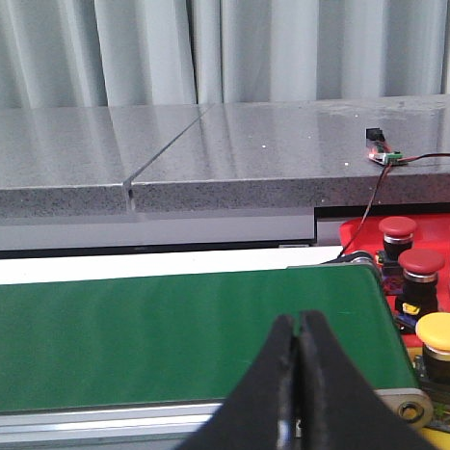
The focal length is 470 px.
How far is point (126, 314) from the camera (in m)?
0.358
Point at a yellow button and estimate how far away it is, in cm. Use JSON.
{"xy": [445, 331], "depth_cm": 30.8}
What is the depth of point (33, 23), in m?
1.126
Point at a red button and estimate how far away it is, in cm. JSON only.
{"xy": [417, 260], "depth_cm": 39.8}
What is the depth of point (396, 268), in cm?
47.6
